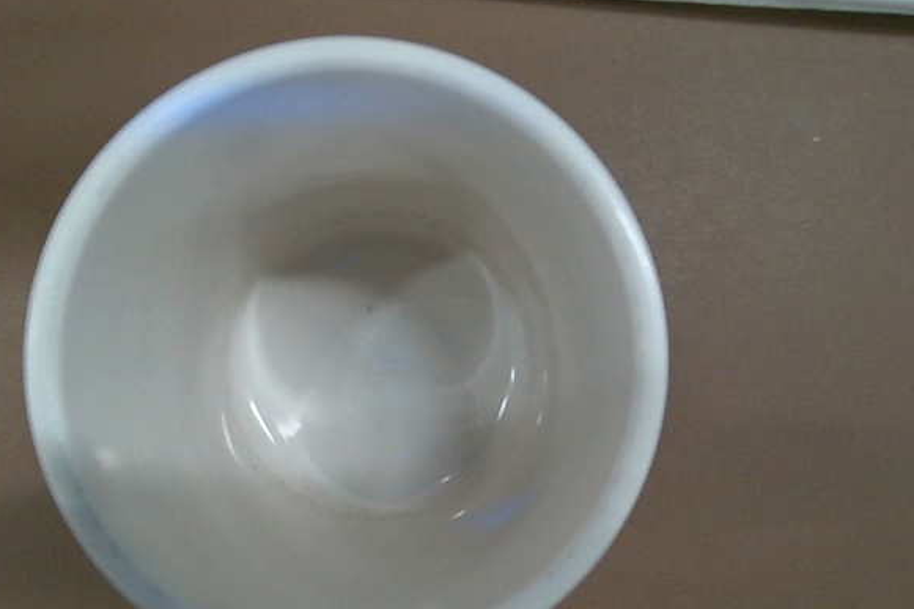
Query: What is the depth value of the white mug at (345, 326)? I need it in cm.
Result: That's 16.6 centimeters.
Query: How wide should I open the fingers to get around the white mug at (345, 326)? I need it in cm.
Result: Around 9.3 centimeters across.
